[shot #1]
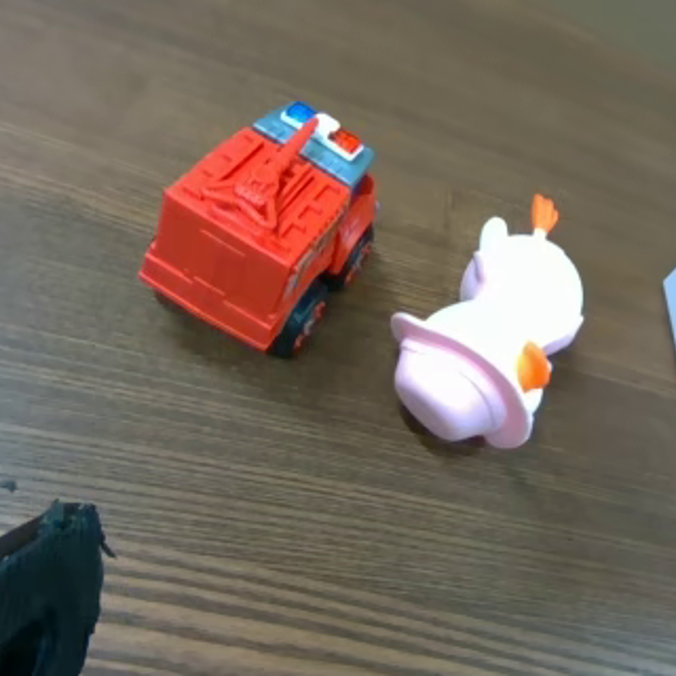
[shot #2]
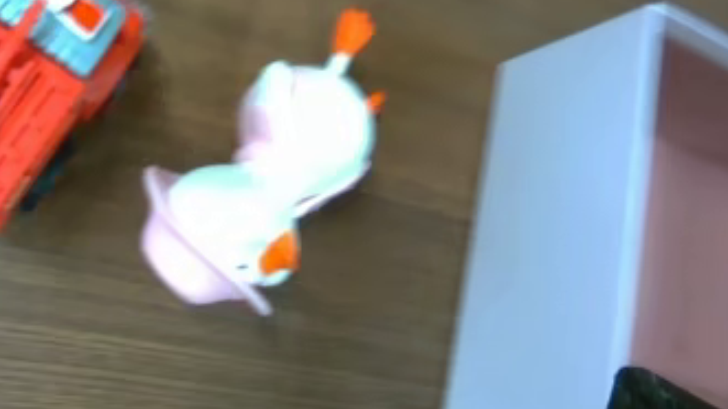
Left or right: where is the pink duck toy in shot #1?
right
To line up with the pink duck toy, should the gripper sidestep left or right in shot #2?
left
